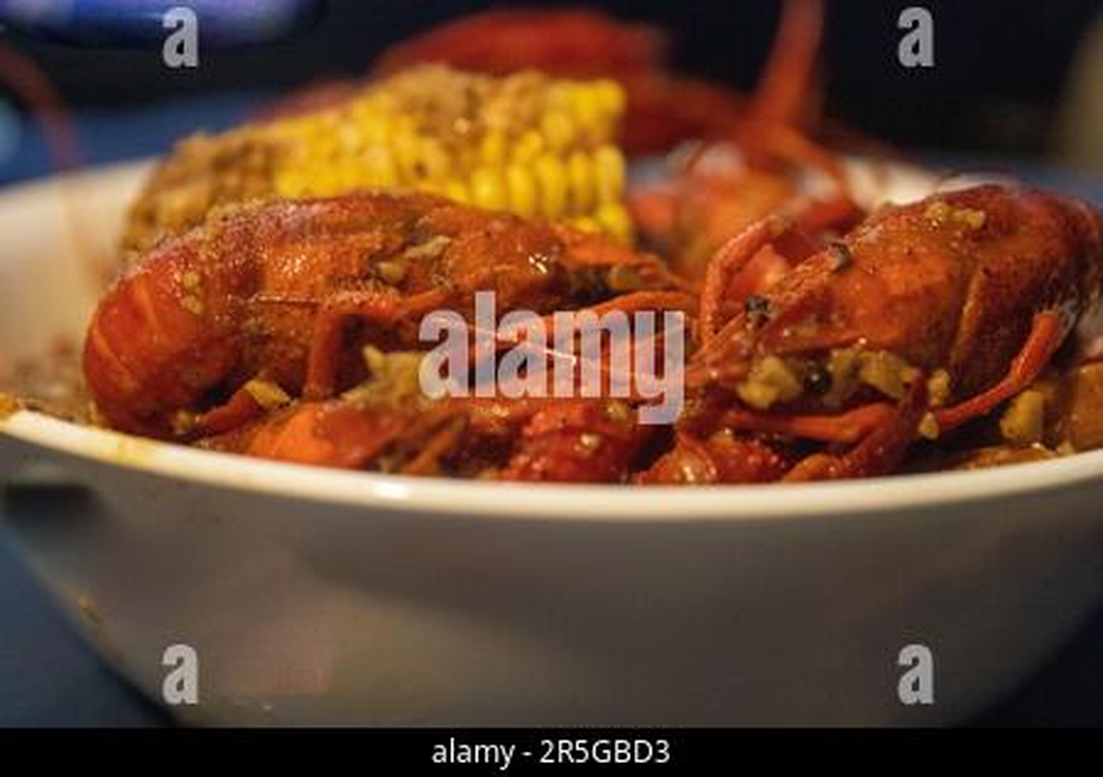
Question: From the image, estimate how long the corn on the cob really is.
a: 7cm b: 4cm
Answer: a: 7cm

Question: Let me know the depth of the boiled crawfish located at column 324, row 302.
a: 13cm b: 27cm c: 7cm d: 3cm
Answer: b: 27cm

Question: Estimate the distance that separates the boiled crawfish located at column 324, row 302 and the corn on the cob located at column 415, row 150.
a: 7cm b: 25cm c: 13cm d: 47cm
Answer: a: 7cm

